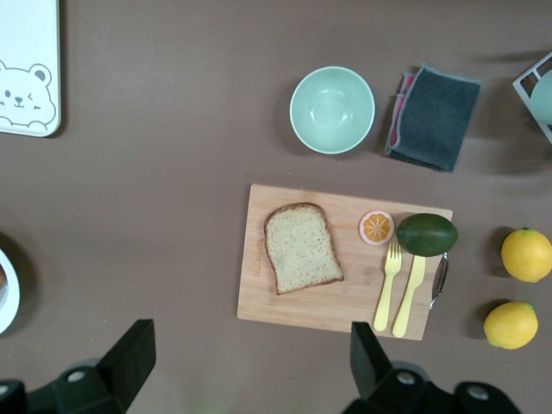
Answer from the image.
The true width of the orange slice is 2.2 inches.
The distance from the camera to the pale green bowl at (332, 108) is 20.3 inches.
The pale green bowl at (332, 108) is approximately 4.8 inches in width.
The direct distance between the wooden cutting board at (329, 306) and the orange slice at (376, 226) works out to 6.4 inches.
